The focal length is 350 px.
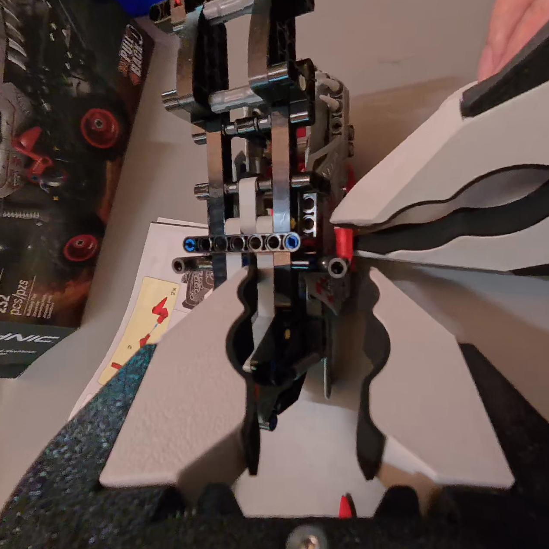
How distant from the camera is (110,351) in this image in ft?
0.89

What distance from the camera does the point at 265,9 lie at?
130 mm

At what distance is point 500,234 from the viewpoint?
0.383ft

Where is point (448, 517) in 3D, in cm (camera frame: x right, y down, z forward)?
(3.1, 4.3, 5.5)

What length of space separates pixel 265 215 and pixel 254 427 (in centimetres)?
9.6

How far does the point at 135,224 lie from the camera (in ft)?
1.00

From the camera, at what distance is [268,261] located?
0.479ft

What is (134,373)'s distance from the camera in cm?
8.6

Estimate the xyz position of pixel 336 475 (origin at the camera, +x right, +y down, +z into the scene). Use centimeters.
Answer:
(3.3, 10.9, 17.6)

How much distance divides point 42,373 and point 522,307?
363mm

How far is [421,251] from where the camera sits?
13.1 centimetres

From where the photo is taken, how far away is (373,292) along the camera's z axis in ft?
0.38

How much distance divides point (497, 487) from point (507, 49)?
0.12 meters

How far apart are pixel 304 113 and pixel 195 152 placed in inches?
6.78

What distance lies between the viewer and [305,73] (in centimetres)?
13.5

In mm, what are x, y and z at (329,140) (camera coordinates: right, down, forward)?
(25, -57, 156)
